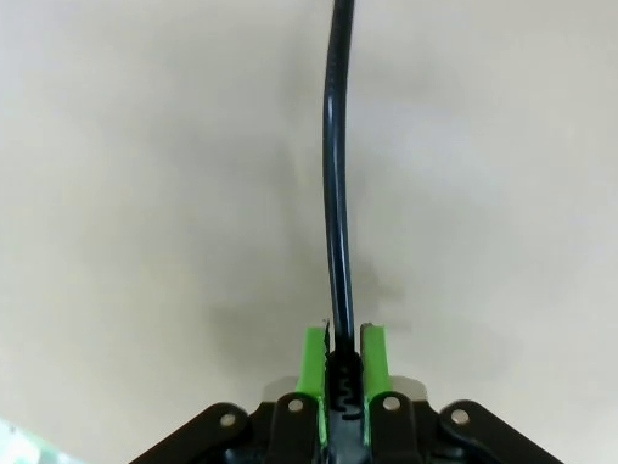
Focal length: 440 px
Distance of pixel (x=150, y=112) from the lens? -> 168 mm.
Distance of pixel (x=301, y=229) from the lens? -> 182 mm.
Distance of pixel (x=254, y=22) from the lens? -> 157 mm.
Distance of pixel (x=31, y=37) from the lens? -> 157 mm.
Distance of pixel (x=279, y=140) from the lens? -> 171 mm.
